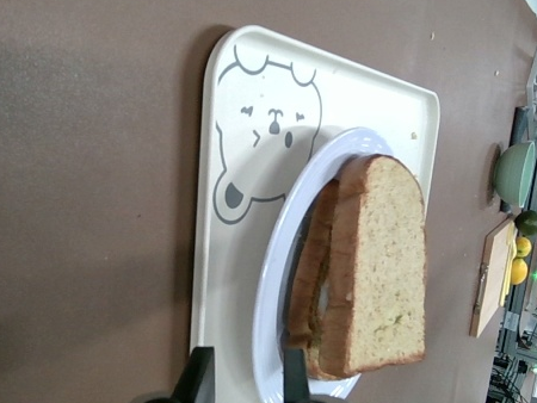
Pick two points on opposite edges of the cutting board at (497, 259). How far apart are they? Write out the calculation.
True size ≈ 25.3 cm
Opposite edges: (486, 324), (504, 222)
Size in the image = sqrt((504 - 486)^2 + (324 - 222)^2) = 104 px
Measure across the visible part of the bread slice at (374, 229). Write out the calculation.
True size ≈ 13.7 cm
Opposite edges: (371, 368), (376, 155)
Size in the image = sqrt((376 - 371)^2 + (368 - 155)^2) = 213 px
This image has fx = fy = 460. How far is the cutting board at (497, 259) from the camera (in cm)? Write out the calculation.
Depth = focal length * true size / size in the image = 460 * 25.3 / 104 = 111.9 cm
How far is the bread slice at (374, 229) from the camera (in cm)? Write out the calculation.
Depth = focal length * true size / size in the image = 460 * 13.7 / 213 = 29.6 cm
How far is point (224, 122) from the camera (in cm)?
25.5
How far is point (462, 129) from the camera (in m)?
0.674
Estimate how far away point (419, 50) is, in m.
0.481
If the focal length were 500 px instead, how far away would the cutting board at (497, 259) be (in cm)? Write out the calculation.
Depth = focal length * true size / size in the image = 500 * 25.3 / 104 = 121.6 cm
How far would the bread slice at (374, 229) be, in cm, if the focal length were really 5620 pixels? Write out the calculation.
Depth = focal length * true size / size in the image = 5620 * 13.7 / 213 = 361.5 cm
